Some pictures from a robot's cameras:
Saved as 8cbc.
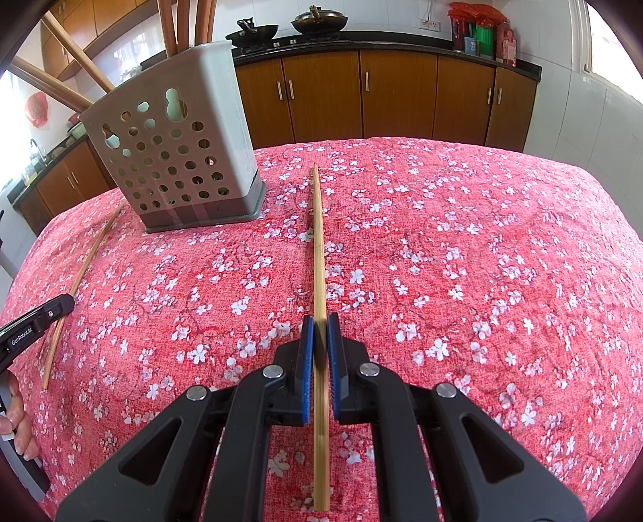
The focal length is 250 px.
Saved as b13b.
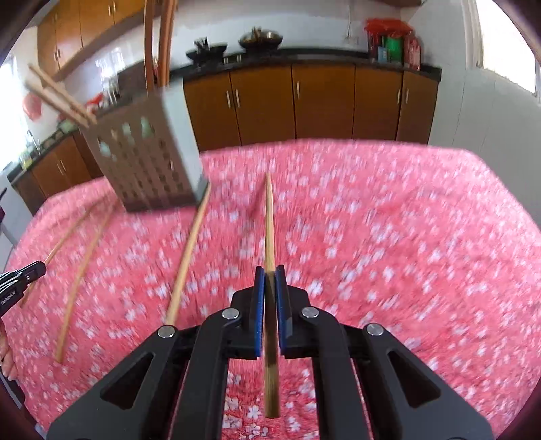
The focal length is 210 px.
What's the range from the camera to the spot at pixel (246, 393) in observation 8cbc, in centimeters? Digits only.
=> 6
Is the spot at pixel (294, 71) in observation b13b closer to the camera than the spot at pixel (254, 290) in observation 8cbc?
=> No
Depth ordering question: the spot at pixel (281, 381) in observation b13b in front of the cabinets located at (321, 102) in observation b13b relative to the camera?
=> Yes
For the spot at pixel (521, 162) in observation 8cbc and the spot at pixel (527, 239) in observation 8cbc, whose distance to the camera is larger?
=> spot at pixel (521, 162) in observation 8cbc
